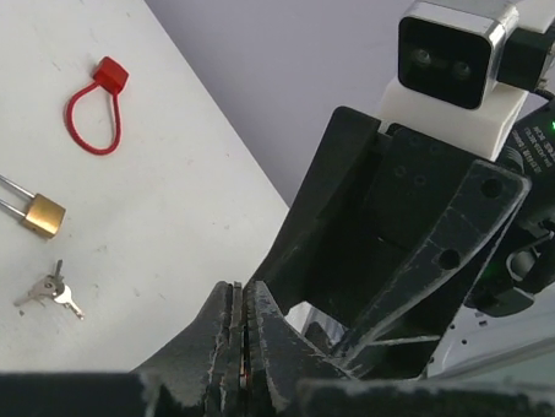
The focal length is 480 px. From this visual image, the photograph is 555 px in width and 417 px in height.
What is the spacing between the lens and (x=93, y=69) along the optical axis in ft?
1.754

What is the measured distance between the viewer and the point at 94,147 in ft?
1.540

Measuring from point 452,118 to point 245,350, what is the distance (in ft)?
0.527

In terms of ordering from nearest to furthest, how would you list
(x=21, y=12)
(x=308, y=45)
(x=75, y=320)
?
(x=75, y=320), (x=21, y=12), (x=308, y=45)

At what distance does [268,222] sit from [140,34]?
0.320 meters

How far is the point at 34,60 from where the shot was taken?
1.508ft

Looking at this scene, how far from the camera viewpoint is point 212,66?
30.84 inches

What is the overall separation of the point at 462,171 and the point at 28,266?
0.298 meters

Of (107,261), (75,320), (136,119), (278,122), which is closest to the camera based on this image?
(75,320)

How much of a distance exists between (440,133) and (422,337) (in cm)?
8.9

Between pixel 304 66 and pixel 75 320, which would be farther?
pixel 304 66

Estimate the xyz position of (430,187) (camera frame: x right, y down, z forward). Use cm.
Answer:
(6.6, -0.9, 21.3)

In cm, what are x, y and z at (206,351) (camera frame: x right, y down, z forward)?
(-1.3, 2.6, 8.7)

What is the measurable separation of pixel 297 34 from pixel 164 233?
0.404 meters

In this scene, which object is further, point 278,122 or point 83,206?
point 278,122

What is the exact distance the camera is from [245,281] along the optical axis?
1.874ft

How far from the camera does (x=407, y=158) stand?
0.711ft

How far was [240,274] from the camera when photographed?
0.571 metres

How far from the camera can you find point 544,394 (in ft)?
0.112

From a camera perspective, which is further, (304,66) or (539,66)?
(304,66)

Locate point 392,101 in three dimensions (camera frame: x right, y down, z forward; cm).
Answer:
(5.2, -4.9, 22.7)

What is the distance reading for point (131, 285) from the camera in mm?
417

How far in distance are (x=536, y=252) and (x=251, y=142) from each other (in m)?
0.551
